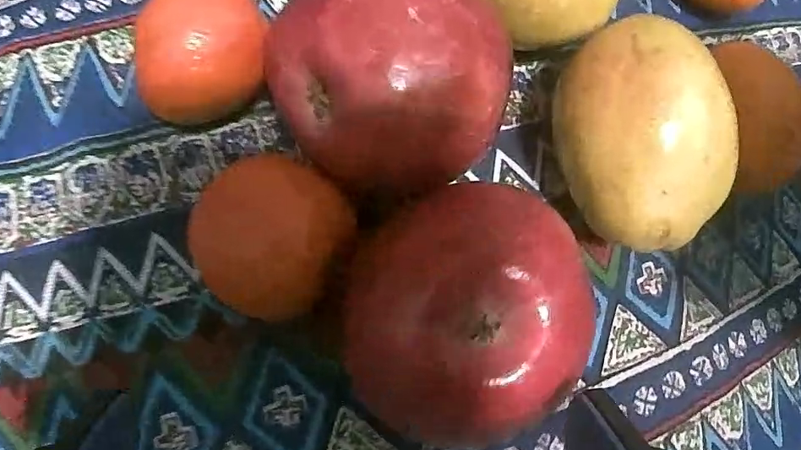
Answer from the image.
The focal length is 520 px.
Suppose a haze effect is added that grows stronger toward the top of the picture; which of the red fruit at 467,306 or the orange fruit at 269,226 looks hazier?
the orange fruit

If you numbered the red fruit at 467,306 and the orange fruit at 269,226 from left to right, which would get number 1: the orange fruit at 269,226 or the red fruit at 467,306?
the orange fruit

In a copy of this image mirrored left-to-right, is the orange fruit at 269,226 to the left or right of the red fruit at 467,306?
right

